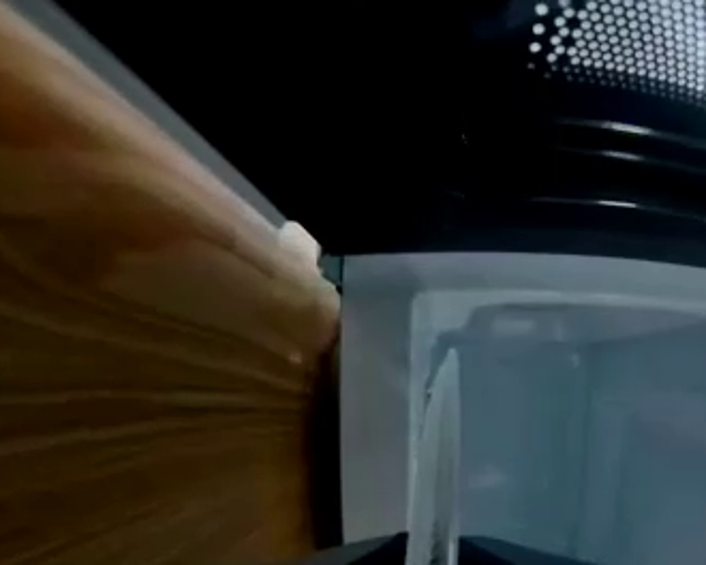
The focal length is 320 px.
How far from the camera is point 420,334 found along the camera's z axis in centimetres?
12.0

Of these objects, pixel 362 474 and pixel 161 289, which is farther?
pixel 362 474

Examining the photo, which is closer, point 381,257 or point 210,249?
point 210,249

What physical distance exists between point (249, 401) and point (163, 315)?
0.041 meters

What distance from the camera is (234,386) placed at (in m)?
0.099

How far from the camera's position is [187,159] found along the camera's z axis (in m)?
0.089

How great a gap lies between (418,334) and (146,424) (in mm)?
91

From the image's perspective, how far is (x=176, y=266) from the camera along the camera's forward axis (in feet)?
0.278

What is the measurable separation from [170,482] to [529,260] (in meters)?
0.134

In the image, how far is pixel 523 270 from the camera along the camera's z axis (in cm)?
11.0

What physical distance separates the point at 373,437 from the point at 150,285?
0.287ft

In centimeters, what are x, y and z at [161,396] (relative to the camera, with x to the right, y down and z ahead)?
(-4.9, 2.5, 7.4)

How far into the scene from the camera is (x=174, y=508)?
0.225ft

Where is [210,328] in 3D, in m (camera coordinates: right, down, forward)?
(-0.041, 0.012, 0.094)

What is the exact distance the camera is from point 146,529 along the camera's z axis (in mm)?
59

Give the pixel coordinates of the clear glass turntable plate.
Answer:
(437, 478)

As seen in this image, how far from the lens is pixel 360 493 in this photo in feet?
0.350

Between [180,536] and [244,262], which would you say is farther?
[244,262]
